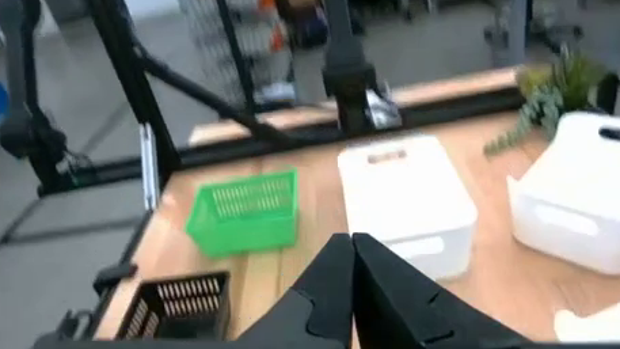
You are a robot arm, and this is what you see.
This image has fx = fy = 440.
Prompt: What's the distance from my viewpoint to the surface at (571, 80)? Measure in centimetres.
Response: 62.4

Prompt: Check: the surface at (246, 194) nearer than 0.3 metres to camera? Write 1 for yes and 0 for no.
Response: 0

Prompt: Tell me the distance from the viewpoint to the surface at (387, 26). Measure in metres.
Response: 3.875

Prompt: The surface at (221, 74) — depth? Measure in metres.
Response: 2.736

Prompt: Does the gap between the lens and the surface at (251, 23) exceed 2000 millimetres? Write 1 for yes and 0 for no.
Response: 1

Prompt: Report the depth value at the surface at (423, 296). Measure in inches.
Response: 2.8

